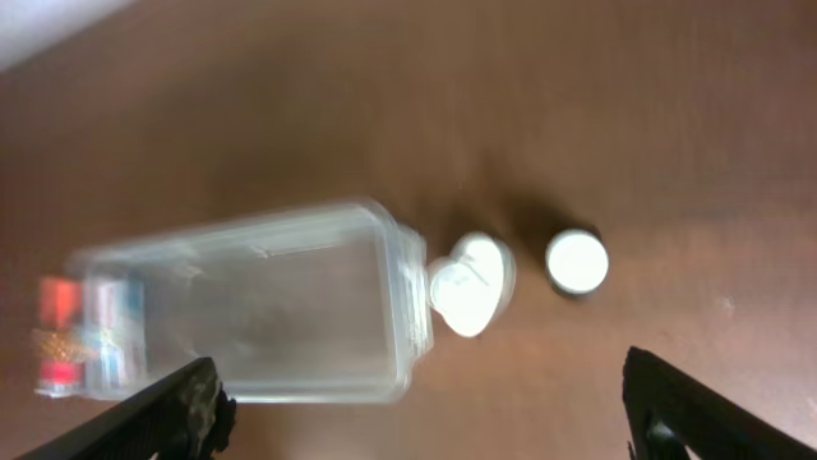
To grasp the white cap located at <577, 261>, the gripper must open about 2.9 centimeters.
